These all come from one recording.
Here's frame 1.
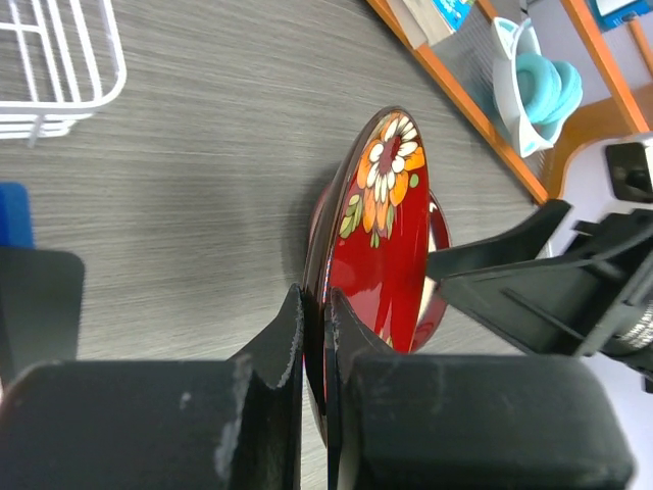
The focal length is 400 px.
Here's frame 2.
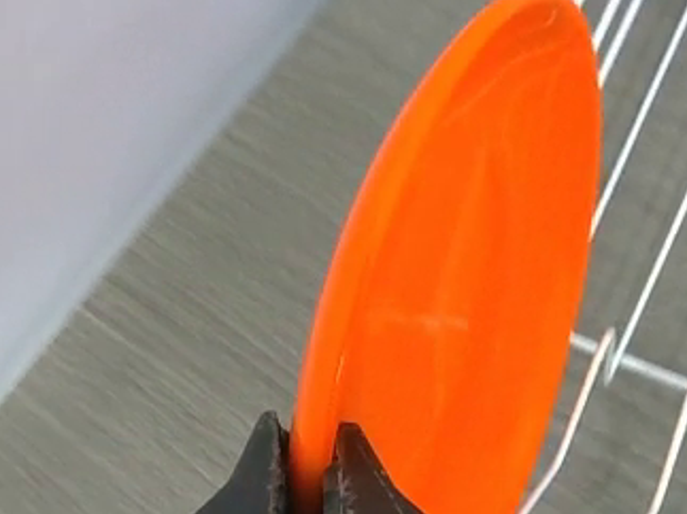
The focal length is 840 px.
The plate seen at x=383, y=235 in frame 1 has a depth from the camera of 0.208 m.
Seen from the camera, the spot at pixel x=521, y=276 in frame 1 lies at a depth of 0.222 m.
